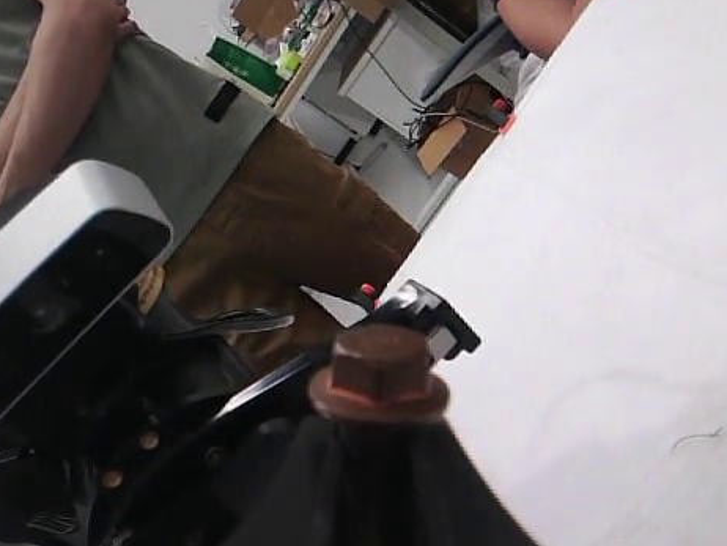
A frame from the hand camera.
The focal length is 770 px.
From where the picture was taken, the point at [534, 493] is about thirty-three centimetres away.
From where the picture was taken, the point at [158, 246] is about seventeen centimetres away.
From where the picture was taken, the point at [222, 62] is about two hundred forty-six centimetres away.
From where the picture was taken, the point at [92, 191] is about sixteen centimetres away.
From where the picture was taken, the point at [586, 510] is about thirty centimetres away.
